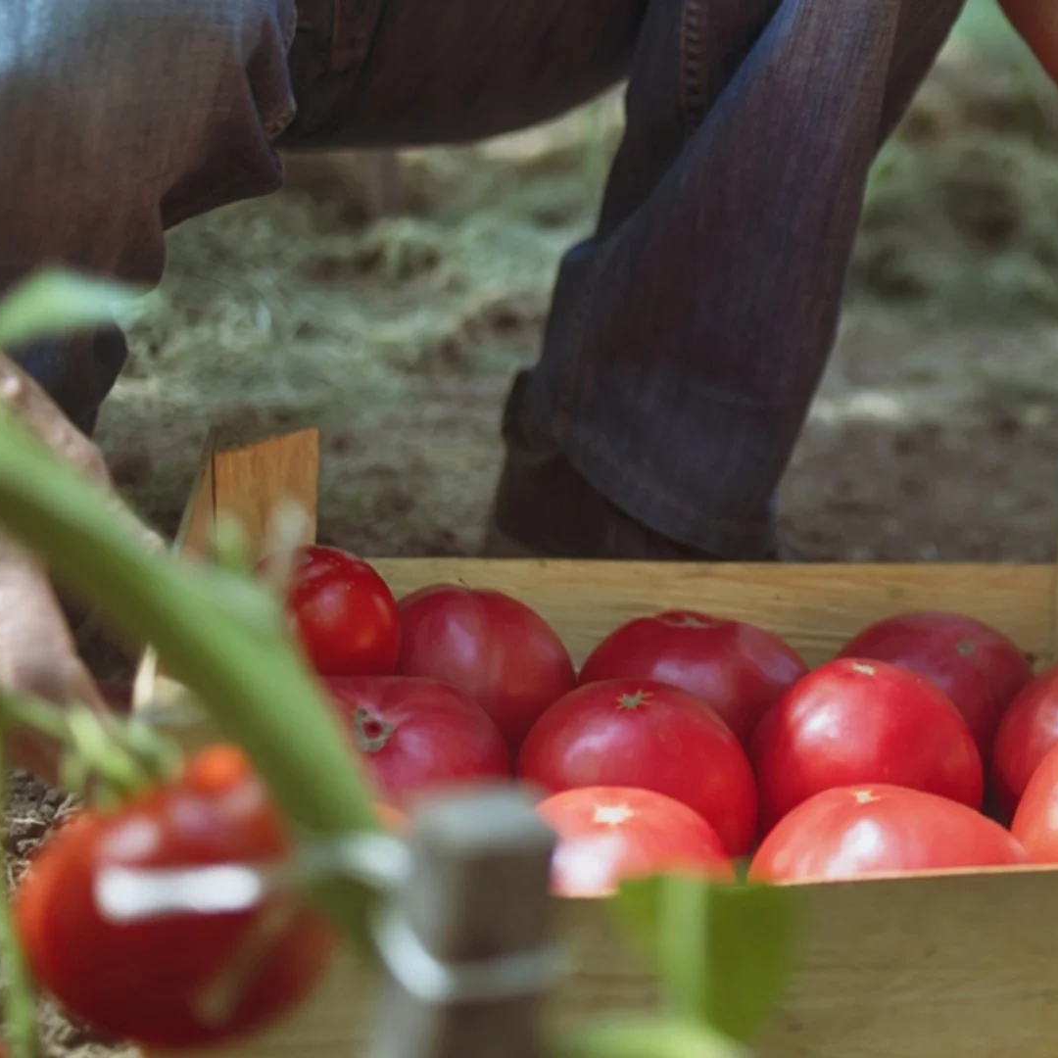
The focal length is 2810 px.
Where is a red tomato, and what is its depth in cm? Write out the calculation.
Position in the image: (170, 945)
Edges: (38, 972), (287, 851)
Size in pixels = √((287 − 38)² + (972 − 851)²) = 277 px
Physical size ≈ 7.4 cm
Depth = focal length × physical size / size in pixels = 2810 × 7.4 / 277 = 75.1 cm
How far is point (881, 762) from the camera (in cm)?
123.9
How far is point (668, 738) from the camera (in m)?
1.226
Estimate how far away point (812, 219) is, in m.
1.507
